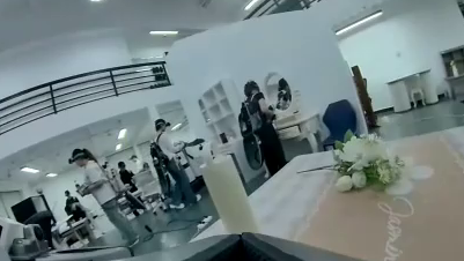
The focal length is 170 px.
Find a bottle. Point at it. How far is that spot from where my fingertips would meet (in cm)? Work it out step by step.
Where the fingertips would meet: at (231, 229), depth ≈ 10.7 cm
Bottle: at (230, 192), depth ≈ 28.7 cm
Forward = object depth - fingertip depth = 28.7 - 10.7 = 18.0 cm
Right of the fingertips ≈ -1.3 cm
Down from the fingertips ≈ 2.3 cm
Distance = √(forward² + right² + down²) = √(18.0² + (-1.3)² + 2.3²) = 18.2 cm
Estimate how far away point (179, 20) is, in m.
5.280
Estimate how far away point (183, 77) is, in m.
3.983
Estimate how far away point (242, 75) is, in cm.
292.9
